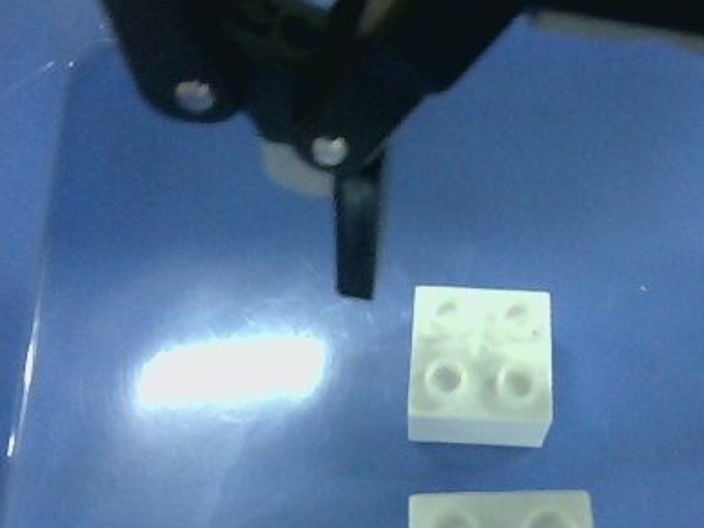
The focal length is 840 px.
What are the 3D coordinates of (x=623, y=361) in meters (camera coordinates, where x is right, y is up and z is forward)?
(0.068, -0.024, 0.205)

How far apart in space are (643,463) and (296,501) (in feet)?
0.268

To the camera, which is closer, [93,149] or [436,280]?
[436,280]

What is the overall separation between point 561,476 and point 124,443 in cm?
10.4

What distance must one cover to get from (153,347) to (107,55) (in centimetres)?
9.8

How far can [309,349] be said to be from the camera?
213 mm

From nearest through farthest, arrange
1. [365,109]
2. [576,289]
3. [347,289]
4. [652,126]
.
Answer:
[365,109] → [347,289] → [576,289] → [652,126]

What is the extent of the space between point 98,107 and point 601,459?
0.171 m

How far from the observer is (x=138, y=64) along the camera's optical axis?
0.356 ft

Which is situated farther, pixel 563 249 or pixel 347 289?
pixel 563 249

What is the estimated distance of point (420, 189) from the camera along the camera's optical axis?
23.3 centimetres

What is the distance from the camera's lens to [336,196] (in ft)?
0.401

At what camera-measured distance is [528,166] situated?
23.5 centimetres

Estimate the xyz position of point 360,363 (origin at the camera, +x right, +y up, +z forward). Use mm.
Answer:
(2, -25, 210)

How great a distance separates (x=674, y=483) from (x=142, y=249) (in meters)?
0.147

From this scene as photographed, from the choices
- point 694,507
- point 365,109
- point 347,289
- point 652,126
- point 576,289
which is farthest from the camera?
point 652,126

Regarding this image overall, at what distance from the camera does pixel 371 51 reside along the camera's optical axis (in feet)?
0.310

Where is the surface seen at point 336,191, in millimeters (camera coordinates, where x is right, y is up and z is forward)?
(-2, 10, 121)

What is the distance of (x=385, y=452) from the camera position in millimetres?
199

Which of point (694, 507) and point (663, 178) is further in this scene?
point (663, 178)

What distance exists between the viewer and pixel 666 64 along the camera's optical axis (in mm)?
248

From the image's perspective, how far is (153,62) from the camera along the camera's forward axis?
10.7 centimetres

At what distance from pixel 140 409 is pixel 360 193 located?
0.112 meters
